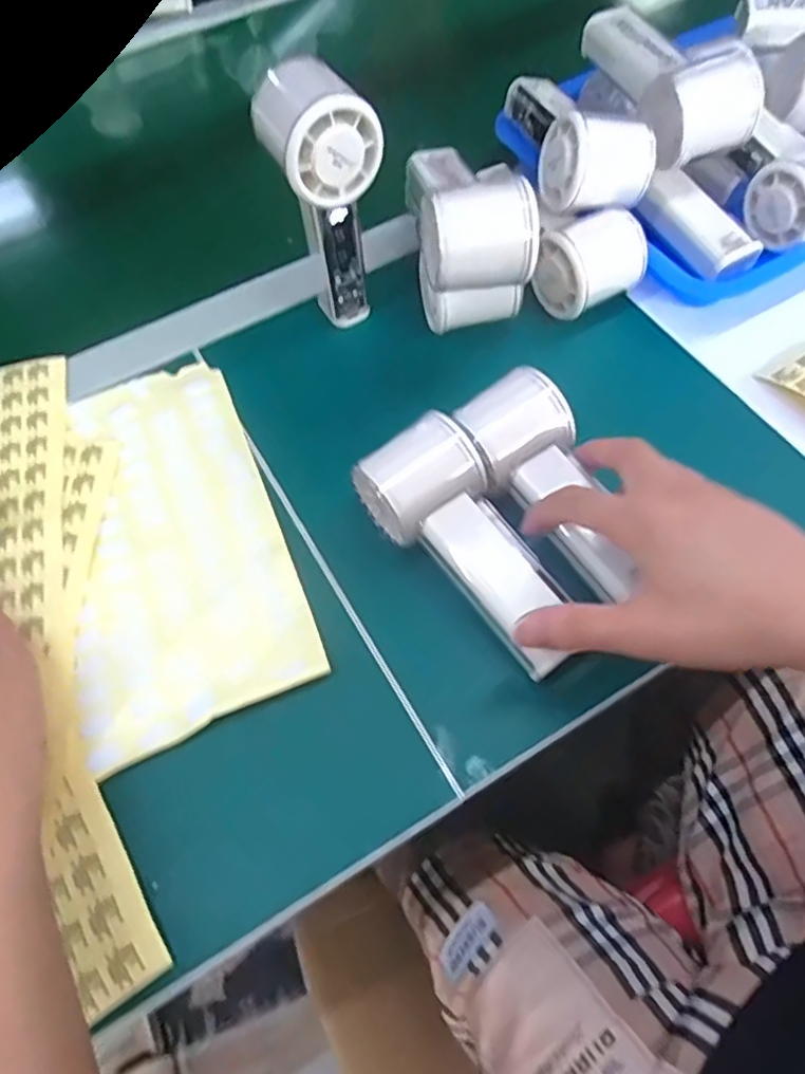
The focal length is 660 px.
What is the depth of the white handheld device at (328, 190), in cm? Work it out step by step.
Edge pixels: (272, 67), (367, 317)
Actual size ≈ 16.9 cm
Size in the image = √((367 - 272)² + (317 - 67)²) = 267 px
Distance = focal length × actual size / size in the image = 660 × 16.9 / 267 = 41.8 cm
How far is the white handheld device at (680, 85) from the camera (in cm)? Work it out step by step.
Edge pixels: (582, 55), (753, 56)
Actual size ≈ 12.0 cm
Size in the image = √((753 - 582)² + (56 - 55)²) = 171 px
Distance = focal length × actual size / size in the image = 660 × 12.0 / 171 = 46.3 cm
